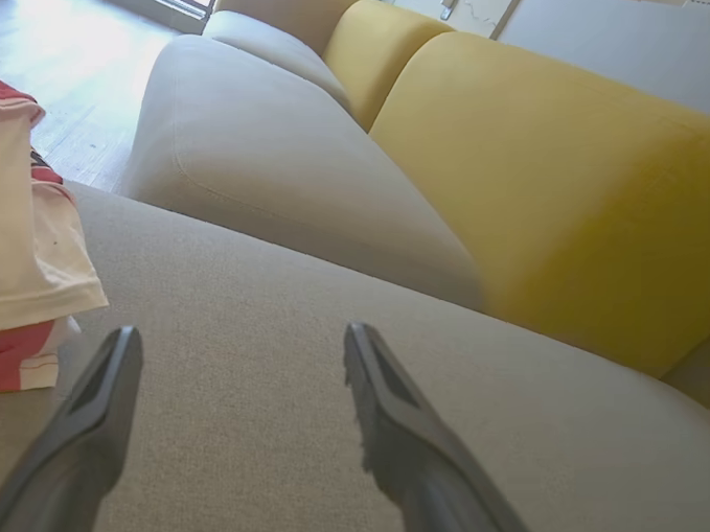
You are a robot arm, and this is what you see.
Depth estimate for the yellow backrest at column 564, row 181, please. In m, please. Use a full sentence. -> The distance from the camera to the yellow backrest at column 564, row 181 is 0.91 m.
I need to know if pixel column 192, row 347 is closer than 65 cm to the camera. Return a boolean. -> true
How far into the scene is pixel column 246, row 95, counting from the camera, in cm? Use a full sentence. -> The distance between the lens and pixel column 246, row 95 is 107 cm.
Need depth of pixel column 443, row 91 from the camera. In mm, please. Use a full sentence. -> In this image, the depth of pixel column 443, row 91 is roughly 1430 mm.
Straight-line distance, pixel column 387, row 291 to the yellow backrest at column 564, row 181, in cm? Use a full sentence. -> The yellow backrest at column 564, row 181 lies at a distance from pixel column 387, row 291 of about 49 cm.
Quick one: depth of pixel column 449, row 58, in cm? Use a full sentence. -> In camera coordinates, pixel column 449, row 58 has a depth of 150 cm.
